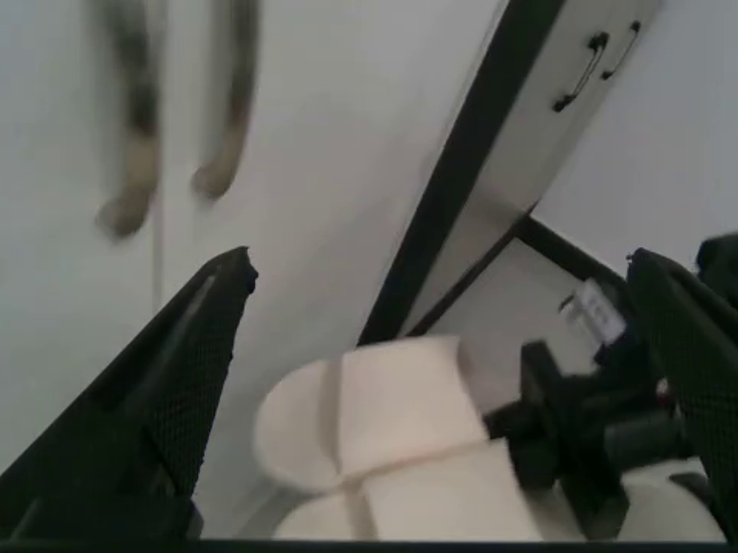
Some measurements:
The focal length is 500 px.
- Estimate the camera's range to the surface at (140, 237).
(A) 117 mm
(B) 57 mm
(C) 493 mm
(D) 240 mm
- D
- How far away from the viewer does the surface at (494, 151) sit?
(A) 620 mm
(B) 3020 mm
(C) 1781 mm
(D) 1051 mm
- A
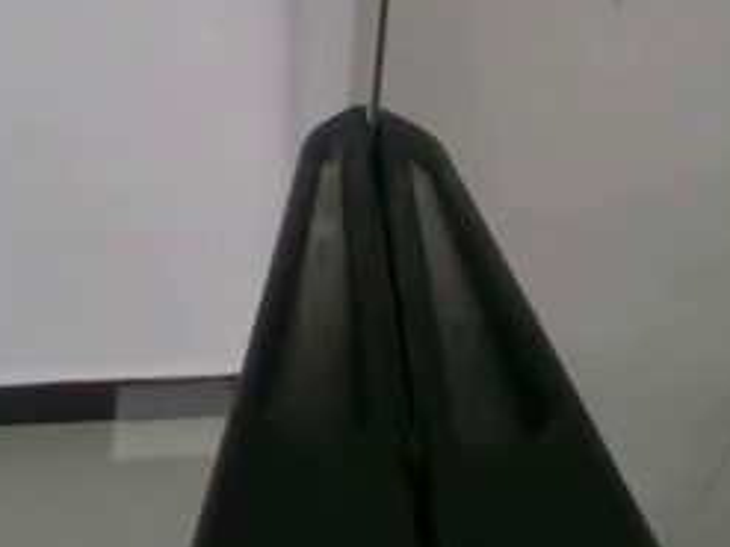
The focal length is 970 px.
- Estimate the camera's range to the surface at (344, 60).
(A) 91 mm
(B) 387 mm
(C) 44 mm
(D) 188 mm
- B
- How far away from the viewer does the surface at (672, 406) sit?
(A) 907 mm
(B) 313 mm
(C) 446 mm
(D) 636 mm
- D
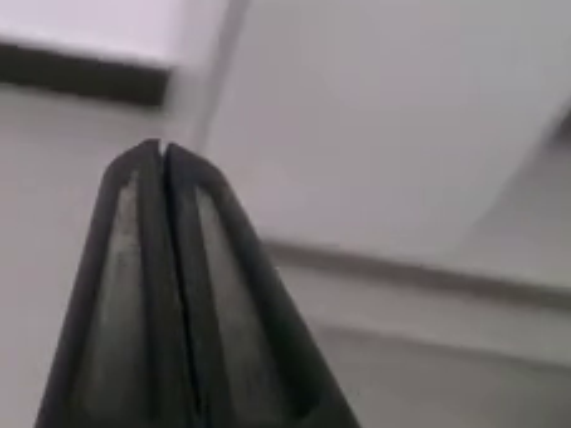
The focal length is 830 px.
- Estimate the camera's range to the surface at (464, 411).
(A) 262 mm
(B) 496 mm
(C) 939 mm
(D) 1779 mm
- C
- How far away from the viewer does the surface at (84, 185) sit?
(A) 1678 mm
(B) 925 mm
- B
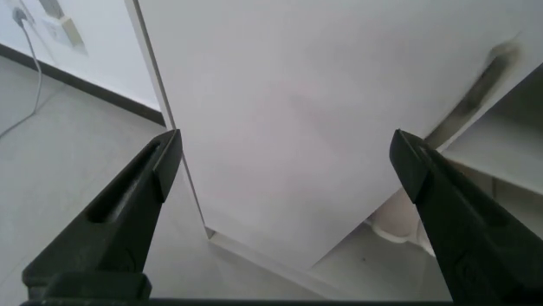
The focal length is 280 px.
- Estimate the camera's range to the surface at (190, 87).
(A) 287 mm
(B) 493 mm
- A
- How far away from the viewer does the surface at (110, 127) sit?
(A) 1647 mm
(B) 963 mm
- B
